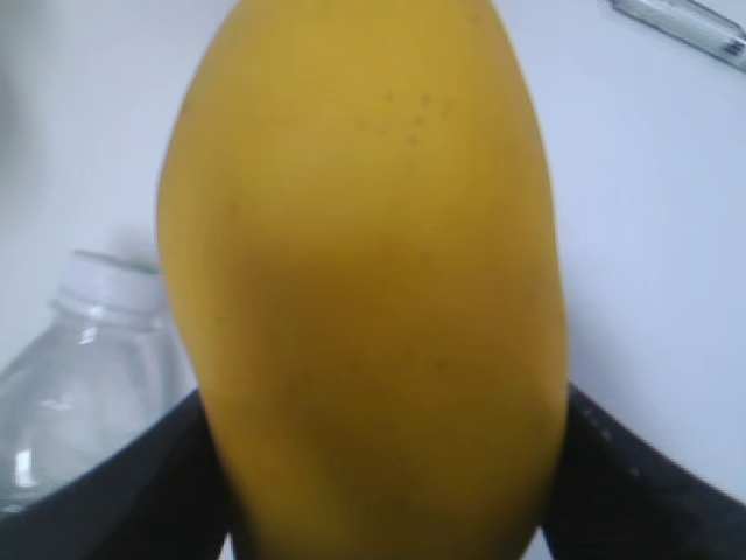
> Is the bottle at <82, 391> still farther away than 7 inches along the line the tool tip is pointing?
No.
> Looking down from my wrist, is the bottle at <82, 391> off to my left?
Yes.
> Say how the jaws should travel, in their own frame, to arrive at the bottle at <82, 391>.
4.5 inches left, 2.0 inches down and 3.4 inches forward.
